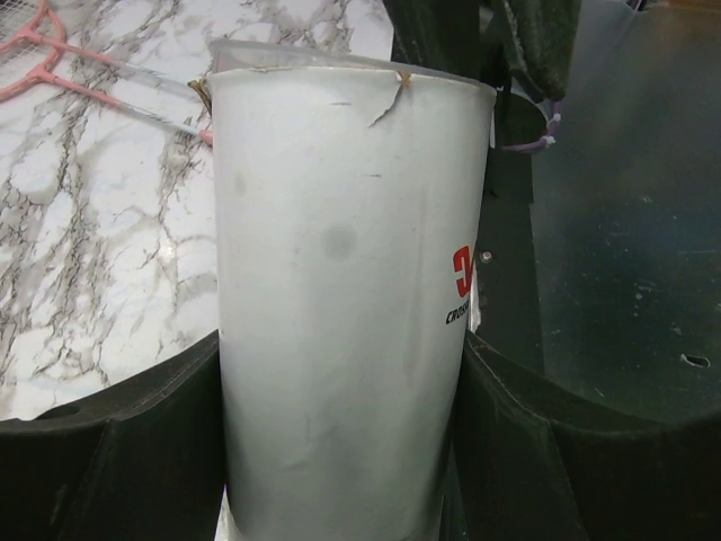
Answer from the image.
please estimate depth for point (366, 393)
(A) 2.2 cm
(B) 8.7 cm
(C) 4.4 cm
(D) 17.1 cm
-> (B) 8.7 cm
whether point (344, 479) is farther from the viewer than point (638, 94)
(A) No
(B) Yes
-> (A) No
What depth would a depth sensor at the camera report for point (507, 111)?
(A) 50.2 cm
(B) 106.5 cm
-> (A) 50.2 cm
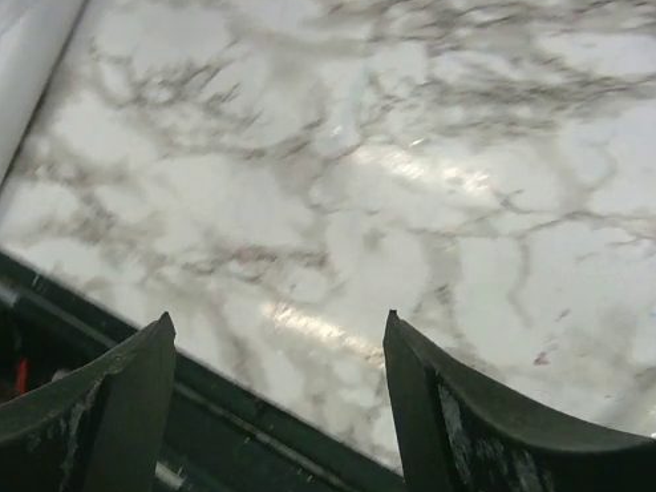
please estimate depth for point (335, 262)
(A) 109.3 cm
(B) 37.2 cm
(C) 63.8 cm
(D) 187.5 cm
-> (B) 37.2 cm
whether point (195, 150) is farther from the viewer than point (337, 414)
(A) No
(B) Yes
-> (B) Yes
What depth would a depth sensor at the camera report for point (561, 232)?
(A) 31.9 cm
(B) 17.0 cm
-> (A) 31.9 cm
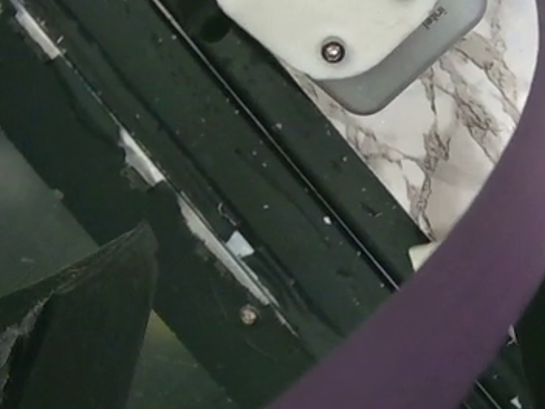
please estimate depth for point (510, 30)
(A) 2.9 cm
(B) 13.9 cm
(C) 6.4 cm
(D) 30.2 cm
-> (D) 30.2 cm
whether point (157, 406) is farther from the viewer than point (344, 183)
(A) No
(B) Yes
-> (B) Yes
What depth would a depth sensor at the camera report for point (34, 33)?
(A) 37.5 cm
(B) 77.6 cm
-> (A) 37.5 cm
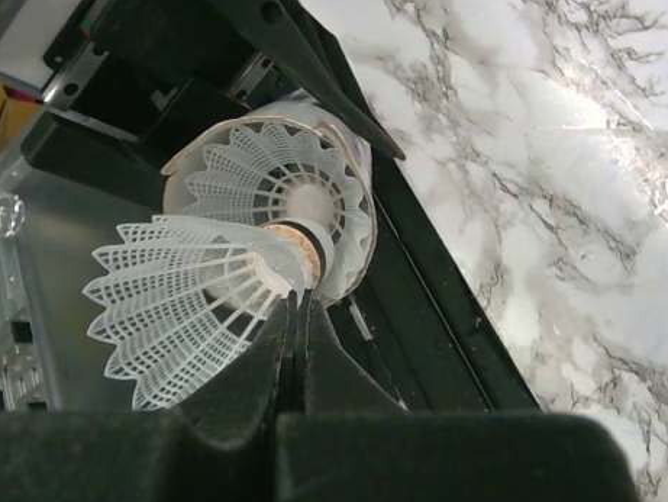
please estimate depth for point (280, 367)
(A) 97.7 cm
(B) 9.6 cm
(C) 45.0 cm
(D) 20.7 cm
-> (B) 9.6 cm
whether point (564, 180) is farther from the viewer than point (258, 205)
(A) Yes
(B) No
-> (A) Yes
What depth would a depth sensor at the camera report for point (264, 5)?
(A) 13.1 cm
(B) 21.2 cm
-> (B) 21.2 cm
